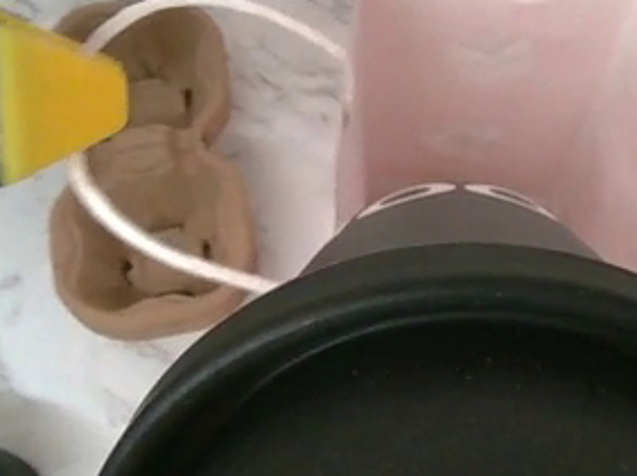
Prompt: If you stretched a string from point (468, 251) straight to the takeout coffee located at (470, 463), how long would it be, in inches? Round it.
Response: 1 in

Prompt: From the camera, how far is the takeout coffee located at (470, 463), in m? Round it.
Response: 0.07 m

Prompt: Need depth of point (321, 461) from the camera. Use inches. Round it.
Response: 3 in

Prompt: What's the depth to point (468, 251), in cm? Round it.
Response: 9 cm

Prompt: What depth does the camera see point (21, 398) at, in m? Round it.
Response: 0.54 m

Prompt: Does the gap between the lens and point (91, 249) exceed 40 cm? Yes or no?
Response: yes

